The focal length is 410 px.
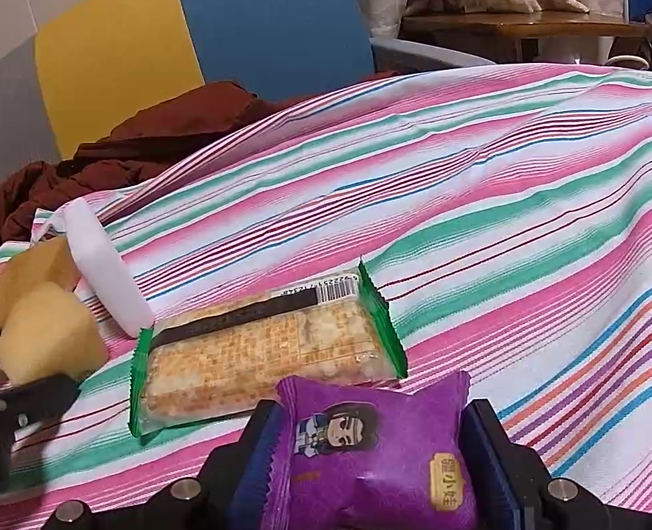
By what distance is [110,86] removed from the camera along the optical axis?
0.76 metres

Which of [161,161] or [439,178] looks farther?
[161,161]

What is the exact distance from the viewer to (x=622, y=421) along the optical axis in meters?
0.09

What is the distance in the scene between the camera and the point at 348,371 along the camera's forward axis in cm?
13.1

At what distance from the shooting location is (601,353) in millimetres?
117

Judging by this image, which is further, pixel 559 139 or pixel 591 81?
pixel 591 81

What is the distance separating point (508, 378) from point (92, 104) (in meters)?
0.96

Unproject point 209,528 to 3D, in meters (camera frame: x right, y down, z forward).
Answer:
(-0.024, 0.049, 0.065)

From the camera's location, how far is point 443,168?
25.3 cm

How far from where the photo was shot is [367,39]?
838 mm

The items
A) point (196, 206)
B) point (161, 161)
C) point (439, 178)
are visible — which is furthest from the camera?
point (161, 161)

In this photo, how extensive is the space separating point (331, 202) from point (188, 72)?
0.72 metres

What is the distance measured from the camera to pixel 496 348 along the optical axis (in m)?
0.14

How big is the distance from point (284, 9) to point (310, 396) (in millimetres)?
902

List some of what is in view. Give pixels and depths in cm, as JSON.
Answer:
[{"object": "purple snack packet", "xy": [371, 465], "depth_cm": 8.7}]

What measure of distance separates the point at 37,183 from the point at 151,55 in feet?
1.30

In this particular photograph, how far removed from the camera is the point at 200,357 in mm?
145

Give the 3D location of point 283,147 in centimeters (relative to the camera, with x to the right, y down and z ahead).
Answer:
(-3.8, -10.1, 34.6)
